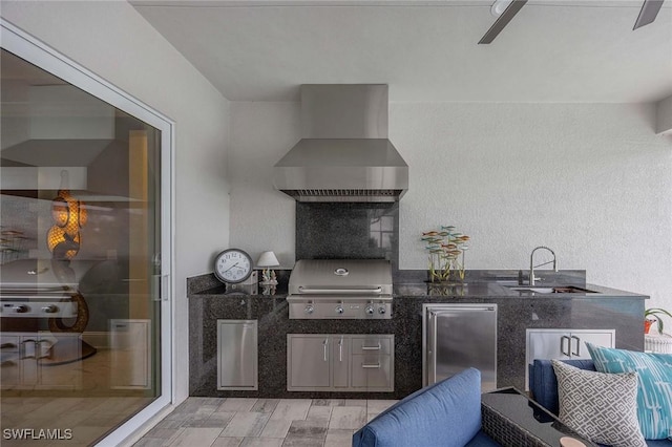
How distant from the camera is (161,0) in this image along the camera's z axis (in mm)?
2053

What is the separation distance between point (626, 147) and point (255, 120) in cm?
363

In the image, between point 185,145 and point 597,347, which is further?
point 185,145

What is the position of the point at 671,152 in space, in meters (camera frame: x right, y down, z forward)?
(3.24, -0.68, 3.56)

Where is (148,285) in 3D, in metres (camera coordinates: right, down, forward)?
(-1.23, 0.41, 2.42)

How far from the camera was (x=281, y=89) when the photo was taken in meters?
3.33

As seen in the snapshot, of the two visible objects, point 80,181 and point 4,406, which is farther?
point 80,181

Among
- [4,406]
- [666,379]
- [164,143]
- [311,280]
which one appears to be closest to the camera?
[4,406]

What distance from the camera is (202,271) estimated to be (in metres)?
3.12

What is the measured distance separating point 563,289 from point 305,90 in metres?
2.99

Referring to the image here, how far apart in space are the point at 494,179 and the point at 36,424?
12.2ft

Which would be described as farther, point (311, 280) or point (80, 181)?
point (311, 280)

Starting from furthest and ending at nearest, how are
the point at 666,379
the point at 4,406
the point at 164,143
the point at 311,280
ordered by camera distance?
the point at 311,280, the point at 164,143, the point at 666,379, the point at 4,406

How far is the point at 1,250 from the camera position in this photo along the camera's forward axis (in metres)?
1.41

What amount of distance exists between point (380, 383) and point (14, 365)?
2.28 m

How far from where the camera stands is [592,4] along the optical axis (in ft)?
6.70

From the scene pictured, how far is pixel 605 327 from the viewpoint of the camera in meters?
2.80

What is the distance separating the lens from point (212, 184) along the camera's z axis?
3338 millimetres

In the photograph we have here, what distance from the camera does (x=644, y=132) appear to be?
3564mm

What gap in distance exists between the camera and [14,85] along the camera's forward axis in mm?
1457

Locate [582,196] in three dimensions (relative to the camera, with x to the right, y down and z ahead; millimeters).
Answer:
(2389, -260, 3572)

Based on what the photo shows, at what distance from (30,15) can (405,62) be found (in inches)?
86.2

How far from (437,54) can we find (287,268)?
2.28m
